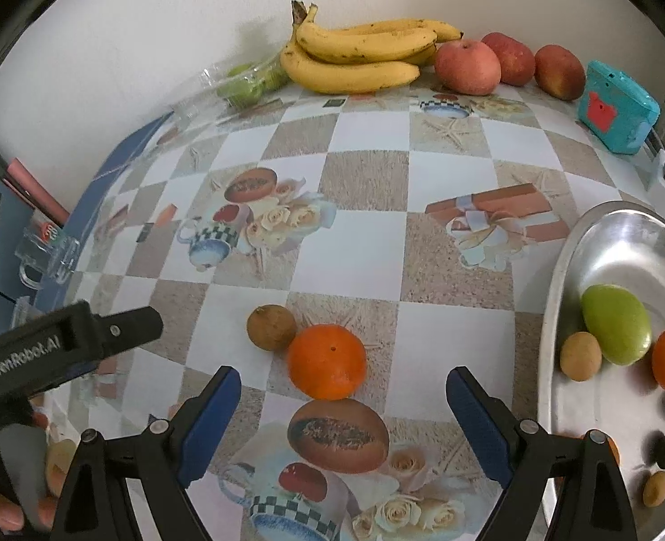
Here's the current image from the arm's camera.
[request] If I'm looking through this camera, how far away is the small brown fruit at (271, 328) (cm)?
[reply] 13.5 centimetres.
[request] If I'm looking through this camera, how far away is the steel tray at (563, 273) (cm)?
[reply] 9.8 centimetres.
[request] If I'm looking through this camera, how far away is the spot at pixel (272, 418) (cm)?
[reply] 13.3 centimetres.
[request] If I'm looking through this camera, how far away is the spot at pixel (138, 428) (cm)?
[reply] 14.6 centimetres.
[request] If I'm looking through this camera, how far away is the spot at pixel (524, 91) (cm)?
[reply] 22.0 centimetres.
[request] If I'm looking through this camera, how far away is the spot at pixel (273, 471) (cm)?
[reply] 11.7 centimetres.
